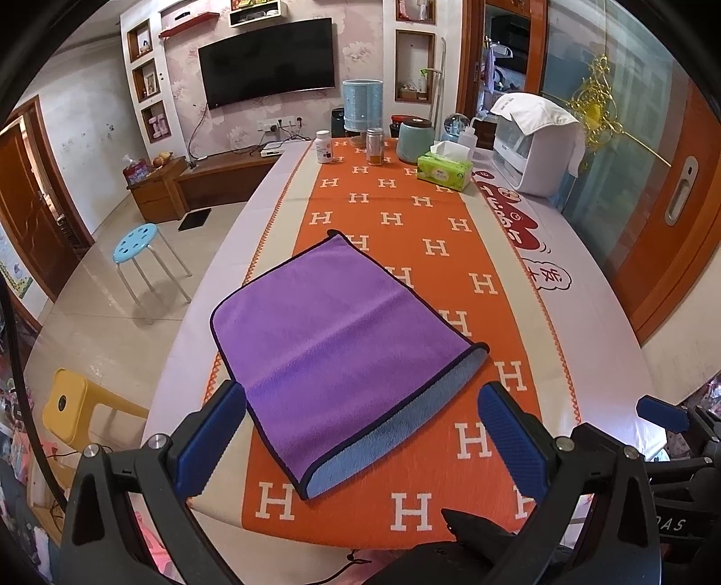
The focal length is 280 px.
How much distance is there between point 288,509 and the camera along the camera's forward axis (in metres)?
0.239

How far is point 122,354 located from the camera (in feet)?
3.896

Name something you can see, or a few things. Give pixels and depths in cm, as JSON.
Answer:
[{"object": "orange H-patterned table runner", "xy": [433, 216], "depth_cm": 57.0}, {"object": "white appliance", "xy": [536, 144], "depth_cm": 52.6}, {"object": "white bottle", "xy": [323, 146], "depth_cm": 73.0}, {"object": "purple towel", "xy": [334, 333], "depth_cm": 37.7}, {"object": "blue cylinder", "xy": [363, 108], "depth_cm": 73.4}, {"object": "small jar", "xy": [375, 146], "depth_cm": 70.7}]

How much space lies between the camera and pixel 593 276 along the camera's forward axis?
464 mm

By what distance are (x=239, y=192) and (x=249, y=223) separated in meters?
1.808

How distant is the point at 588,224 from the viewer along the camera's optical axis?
612 mm

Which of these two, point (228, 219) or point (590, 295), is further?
point (228, 219)

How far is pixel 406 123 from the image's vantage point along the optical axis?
2.235ft

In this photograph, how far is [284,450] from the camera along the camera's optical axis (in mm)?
274

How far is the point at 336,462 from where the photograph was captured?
0.257 meters

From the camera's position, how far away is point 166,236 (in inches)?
74.08

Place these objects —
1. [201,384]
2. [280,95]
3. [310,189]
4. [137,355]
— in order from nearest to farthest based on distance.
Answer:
1. [201,384]
2. [310,189]
3. [137,355]
4. [280,95]

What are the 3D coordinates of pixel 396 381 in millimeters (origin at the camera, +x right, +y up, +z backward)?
(47, -95, -335)

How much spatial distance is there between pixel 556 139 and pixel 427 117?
164.2cm

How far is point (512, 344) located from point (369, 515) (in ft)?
0.998

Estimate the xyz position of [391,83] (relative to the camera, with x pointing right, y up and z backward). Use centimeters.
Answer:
(24.6, 167.0, -157.4)

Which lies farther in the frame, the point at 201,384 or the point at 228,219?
the point at 228,219

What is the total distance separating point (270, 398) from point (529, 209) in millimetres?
746
